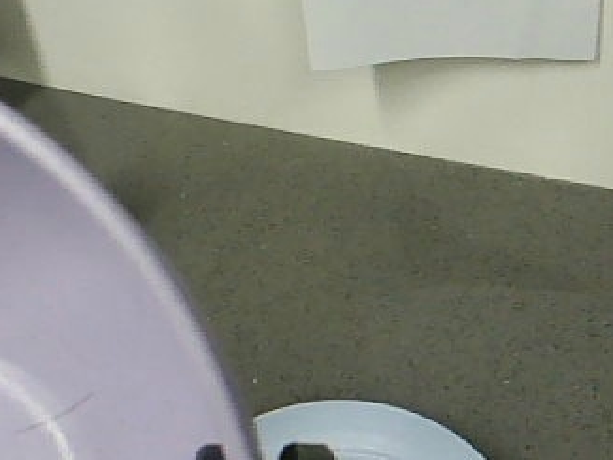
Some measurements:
Looking at this photo, what's the depth of pixel (x=191, y=396)? A rough figure will do.
Answer: 143mm.
In this photo, does pixel (x=549, y=451) lie less than 370mm from the point the shot was taken from? (yes/no)
Answer: No.
Distance of pixel (x=93, y=76) from the lens? A rough figure will do.
Answer: 1014mm.
Depth-wise, which is further back, pixel (x=349, y=323) or pixel (x=21, y=334)?
Answer: Pixel (x=349, y=323).
Pixel (x=415, y=31) to pixel (x=93, y=76), how far? A rough figure will do.
Answer: 434mm.
Quick one: depth of pixel (x=415, y=31)? A rough figure will do.
Answer: 715mm.
In this picture, how far from the camera is pixel (x=325, y=295)? A rough figure will do.
Answer: 706mm.
